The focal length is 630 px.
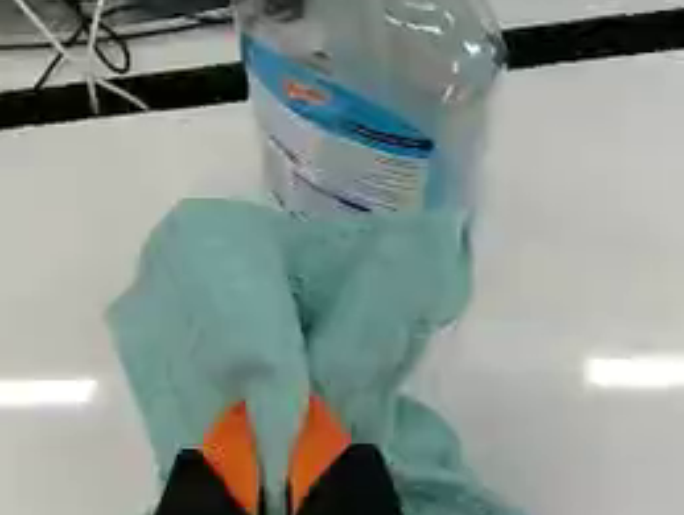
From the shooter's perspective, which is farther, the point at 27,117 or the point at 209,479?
the point at 27,117

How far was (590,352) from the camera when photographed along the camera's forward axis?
0.984 feet

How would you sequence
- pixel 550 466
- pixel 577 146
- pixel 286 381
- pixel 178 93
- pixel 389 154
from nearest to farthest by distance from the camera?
pixel 286 381, pixel 389 154, pixel 550 466, pixel 577 146, pixel 178 93

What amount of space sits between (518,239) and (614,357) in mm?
73

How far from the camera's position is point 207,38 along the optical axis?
0.416 m

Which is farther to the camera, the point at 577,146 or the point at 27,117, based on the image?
the point at 27,117

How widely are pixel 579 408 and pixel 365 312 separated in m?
0.165

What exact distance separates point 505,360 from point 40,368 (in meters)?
0.230

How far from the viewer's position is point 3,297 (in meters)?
0.327

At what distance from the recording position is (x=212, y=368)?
0.151m

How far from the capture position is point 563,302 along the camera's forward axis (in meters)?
0.313

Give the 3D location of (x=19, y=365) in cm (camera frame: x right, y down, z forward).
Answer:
(-16.7, 5.6, 30.6)

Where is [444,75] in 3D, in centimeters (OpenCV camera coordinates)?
(3.4, -6.2, 23.0)

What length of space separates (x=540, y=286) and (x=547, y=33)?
0.170 meters

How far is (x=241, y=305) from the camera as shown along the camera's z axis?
0.497ft

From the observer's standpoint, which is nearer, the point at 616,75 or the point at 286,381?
the point at 286,381

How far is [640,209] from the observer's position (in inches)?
13.35

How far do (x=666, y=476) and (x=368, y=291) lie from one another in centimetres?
18.3

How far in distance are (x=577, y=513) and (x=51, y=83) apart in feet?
1.266

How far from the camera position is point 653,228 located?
333 millimetres

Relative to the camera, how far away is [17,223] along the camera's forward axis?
0.353 m

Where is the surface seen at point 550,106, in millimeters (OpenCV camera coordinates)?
(114, -82, 377)

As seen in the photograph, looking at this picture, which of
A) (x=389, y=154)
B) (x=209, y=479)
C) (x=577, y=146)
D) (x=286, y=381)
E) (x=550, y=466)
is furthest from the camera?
(x=577, y=146)
